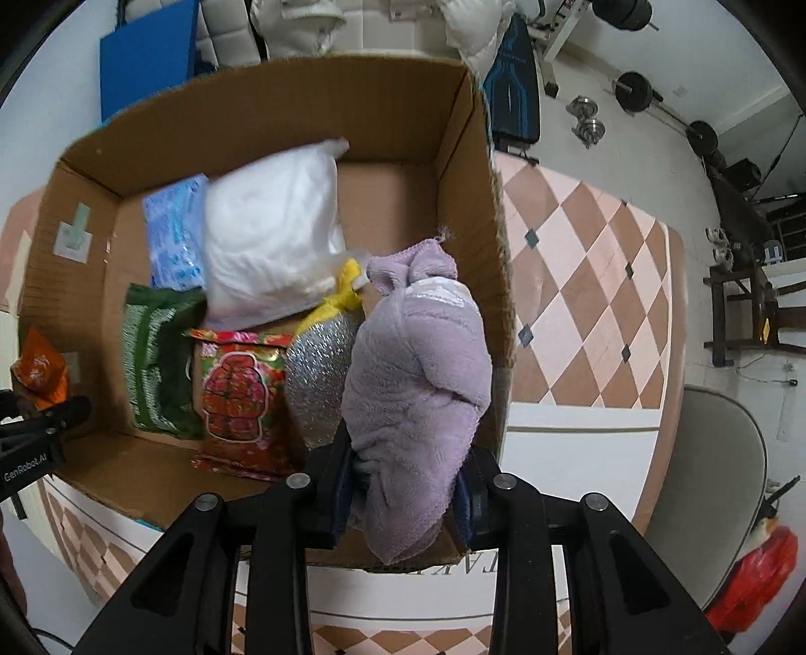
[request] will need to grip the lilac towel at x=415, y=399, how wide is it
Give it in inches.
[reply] 1.6 inches
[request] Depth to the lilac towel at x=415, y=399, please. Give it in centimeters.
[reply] Estimated at 8.1 centimeters.
